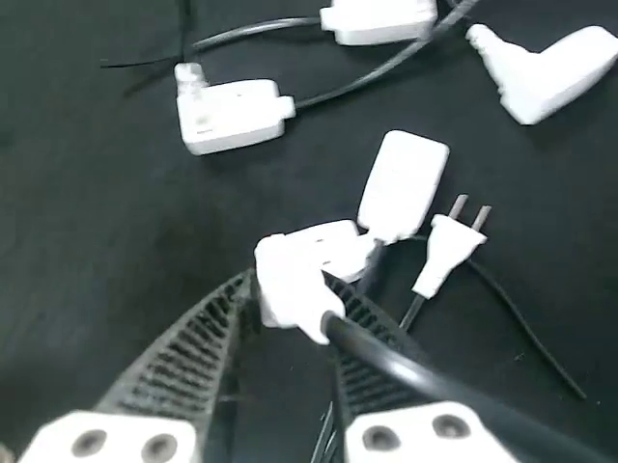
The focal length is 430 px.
**Question:** How far is the white plug located at <291, 275> located from the spot at pixel <506, 104>, in mm? Don't use digits.
**Answer:** one hundred sixty-nine millimetres

**Question:** Tell me the distance from the viewpoint to the loose two-prong plug located at <449, 244>. (in mm) Don't use digits.
**Answer:** two hundred six millimetres

**Question:** The spot at pixel <506, 104> is how far from the camera, in mm? Don't use digits.
**Answer:** two hundred twenty-eight millimetres

**Question:** I'd like the distance from the camera to the spot at pixel <307, 81>. (in mm) Don't use digits.
**Answer:** two hundred thirty-seven millimetres

**Question:** Of the white plug located at <291, 275> and the spot at pixel <228, 78>, which is a longer way from the camera?
**Answer:** the spot at pixel <228, 78>

**Question:** How far away from the viewer does the outlet socket located at <405, 184> sit, in mm? Don't use digits.
**Answer:** two hundred five millimetres

**Question:** Could you estimate how far the spot at pixel <290, 122> is from the camera, in mm? Don't use digits.
**Answer:** two hundred thirty-three millimetres

